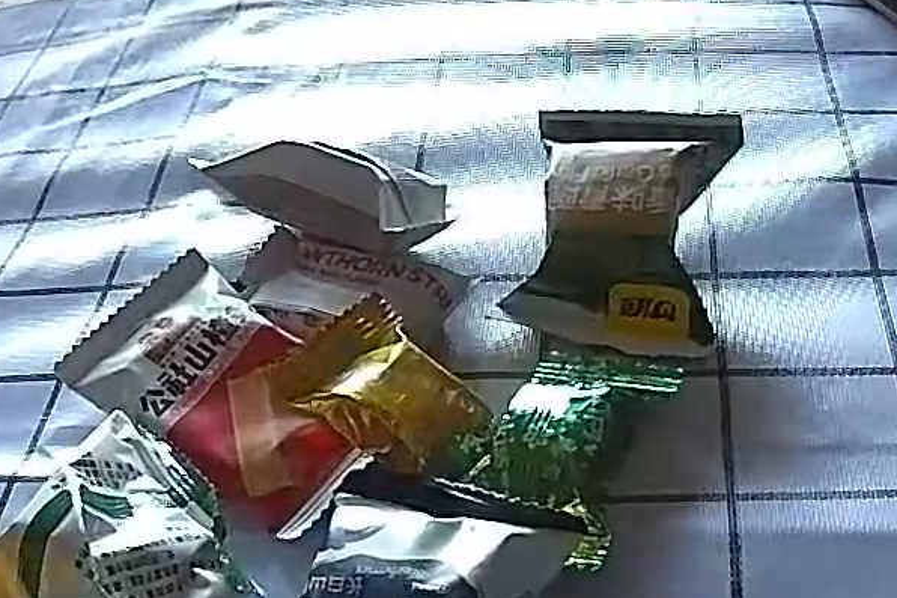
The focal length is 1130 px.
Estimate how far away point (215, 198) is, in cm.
32.3
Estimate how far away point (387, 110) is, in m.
0.346
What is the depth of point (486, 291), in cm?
28.3
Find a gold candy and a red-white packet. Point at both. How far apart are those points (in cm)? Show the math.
Gold candy: at (357, 369), depth ~ 23.9 cm
Red-white packet: at (181, 356), depth ~ 25.4 cm
Difference across the image ~ 4.5 cm
Depth difference = 25.4 - 23.9 = 1.5 cm
Total distance = sqrt(difference across the image**2 + depth difference**2) = sqrt(4.5**2 + 1.5**2) = 4.7 cm
